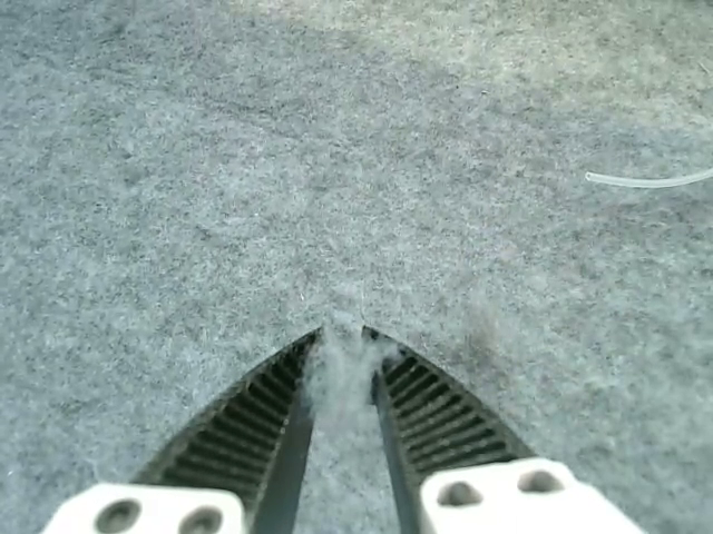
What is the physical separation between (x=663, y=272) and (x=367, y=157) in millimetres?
120

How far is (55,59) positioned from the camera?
0.775 ft

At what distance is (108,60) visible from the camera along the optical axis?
23.5 centimetres

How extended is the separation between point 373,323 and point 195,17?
0.18 m

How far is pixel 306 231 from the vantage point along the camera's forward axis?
0.20 m

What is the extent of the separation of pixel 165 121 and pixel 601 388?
7.93 inches

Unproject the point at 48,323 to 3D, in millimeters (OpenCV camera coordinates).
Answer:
(-112, 20, 183)

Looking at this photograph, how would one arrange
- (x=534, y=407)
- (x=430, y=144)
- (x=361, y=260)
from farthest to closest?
(x=430, y=144) → (x=361, y=260) → (x=534, y=407)

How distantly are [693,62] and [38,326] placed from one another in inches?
11.44

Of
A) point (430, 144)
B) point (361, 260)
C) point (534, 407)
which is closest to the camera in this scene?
point (534, 407)

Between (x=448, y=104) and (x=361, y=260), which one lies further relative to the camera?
(x=448, y=104)

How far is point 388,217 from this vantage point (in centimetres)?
19.7

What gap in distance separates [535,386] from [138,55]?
0.22m

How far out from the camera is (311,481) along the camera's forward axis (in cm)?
15.9

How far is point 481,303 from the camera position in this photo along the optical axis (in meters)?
0.18

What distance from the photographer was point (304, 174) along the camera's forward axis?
20.6cm

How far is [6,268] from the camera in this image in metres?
0.19

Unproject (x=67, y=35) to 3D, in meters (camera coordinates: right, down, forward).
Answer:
(-0.140, -0.112, 0.242)

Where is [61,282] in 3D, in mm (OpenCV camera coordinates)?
(-111, 5, 190)

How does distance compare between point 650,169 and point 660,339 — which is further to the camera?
point 650,169

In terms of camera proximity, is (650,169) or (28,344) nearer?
(28,344)

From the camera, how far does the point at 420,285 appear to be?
0.606ft

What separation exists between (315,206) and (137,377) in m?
0.09
